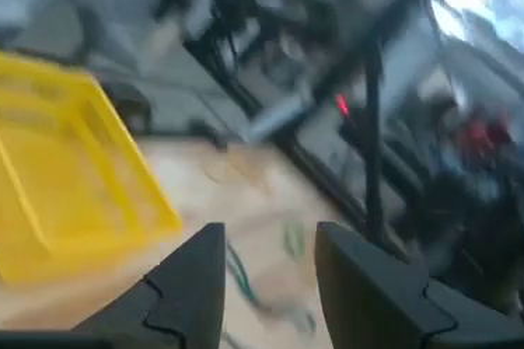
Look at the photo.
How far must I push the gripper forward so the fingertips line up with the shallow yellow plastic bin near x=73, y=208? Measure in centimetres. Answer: Around 20.0 cm
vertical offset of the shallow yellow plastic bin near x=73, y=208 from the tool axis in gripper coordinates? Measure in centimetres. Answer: 9.1 cm down
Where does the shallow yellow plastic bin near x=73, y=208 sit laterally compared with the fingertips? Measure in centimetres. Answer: 12.3 cm to the left
